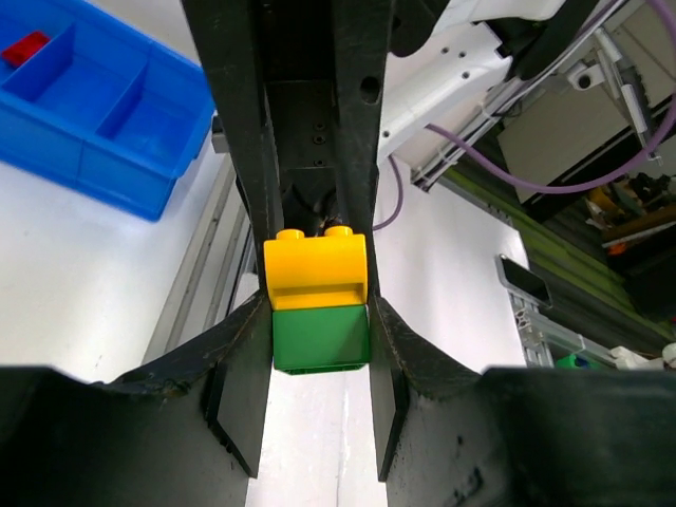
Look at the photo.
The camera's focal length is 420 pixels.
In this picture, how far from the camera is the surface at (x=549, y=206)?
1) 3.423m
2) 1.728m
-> 1
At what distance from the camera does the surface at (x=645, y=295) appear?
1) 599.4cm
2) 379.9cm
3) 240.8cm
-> 2
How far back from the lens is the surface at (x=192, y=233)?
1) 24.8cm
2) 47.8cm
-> 2
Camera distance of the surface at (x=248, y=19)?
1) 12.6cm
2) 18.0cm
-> 1
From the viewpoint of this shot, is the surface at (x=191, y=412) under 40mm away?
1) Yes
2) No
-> 2
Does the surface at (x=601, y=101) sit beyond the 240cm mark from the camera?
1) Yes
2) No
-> 1
